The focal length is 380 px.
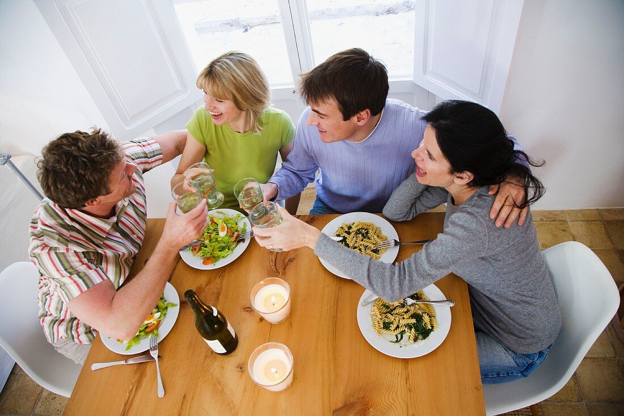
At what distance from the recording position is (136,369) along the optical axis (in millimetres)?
1223

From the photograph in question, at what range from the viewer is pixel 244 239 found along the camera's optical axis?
1542 millimetres

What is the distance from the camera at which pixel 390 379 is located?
108 centimetres

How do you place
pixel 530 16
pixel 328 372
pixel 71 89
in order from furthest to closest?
pixel 71 89 > pixel 530 16 > pixel 328 372

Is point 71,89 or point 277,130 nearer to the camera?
point 277,130

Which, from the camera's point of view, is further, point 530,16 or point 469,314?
point 530,16

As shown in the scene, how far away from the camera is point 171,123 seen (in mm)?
2930

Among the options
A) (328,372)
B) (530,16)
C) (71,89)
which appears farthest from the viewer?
(71,89)

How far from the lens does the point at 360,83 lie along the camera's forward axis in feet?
4.81

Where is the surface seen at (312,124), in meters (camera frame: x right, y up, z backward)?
(0.00, 0.36, -1.61)

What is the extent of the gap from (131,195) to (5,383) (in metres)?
1.69

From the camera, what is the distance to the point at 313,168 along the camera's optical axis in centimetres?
199

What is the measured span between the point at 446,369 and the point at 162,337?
0.90m

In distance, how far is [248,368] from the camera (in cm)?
107

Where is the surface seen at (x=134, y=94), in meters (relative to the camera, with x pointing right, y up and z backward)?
(-1.15, 0.74, -2.45)

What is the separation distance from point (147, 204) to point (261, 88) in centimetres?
153

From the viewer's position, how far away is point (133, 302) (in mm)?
1244

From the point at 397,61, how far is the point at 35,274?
252 centimetres

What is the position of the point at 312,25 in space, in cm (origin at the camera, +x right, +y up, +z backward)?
(1, 129, -269)

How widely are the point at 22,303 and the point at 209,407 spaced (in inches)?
39.9

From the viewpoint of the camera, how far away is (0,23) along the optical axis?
200 cm

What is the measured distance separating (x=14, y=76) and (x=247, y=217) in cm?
160
